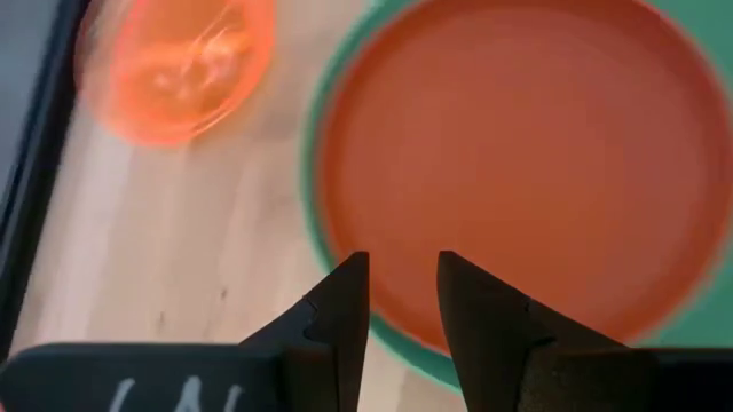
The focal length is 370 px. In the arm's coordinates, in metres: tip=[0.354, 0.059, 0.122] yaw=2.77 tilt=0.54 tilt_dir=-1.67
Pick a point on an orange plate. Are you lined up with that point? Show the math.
Orange plate: pixel (522, 149)
Spot straight below the gripper: (415, 273)
Offset right in the image ≈ 0.058 m
Offset up in the image ≈ 0.066 m
Image right, in the arm's axes = (cos(yaw), sin(yaw)) = (cos(2.77), sin(2.77)) = (-0.932, 0.363)
Image up, in the arm's axes = (-sin(yaw), cos(yaw)) = (-0.363, -0.932)
Move = offset right · image right + offset up · image up = 0.058 · (-0.932, 0.363) + 0.066 · (-0.363, -0.932) = (-0.078, -0.040) m
Goal = tip + move = (0.354, 0.059) + (-0.078, -0.040) = (0.276, 0.019) m
Length of the move = √((-0.078)² + (-0.040)²) = 0.088 m
Lined up (within 0.02 m)? 0.088 ≥ 0.02, so no
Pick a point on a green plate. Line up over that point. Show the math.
Green plate: pixel (695, 327)
Spot straight below the gripper: (415, 273)
Offset right in the image ≈ 0.127 m
Offset up in the image ≈ -0.025 m
Image right, in the arm's axes = (cos(yaw), sin(yaw)) = (cos(2.77), sin(2.77)) = (-0.932, 0.363)
Image up, in the arm's axes = (-sin(yaw), cos(yaw)) = (-0.363, -0.932)
Move = offset right · image right + offset up · image up = 0.127 · (-0.932, 0.363) + (-0.025) · (-0.363, -0.932) = (-0.109, 0.069) m
Goal = tip + move = (0.354, 0.059) + (-0.109, 0.069) = (0.245, 0.128) m
Length of the move = √((-0.109)² + 0.069²) = 0.129 m
Lined up before moving (within 0.02 m)? 0.129 ≥ 0.02, so no
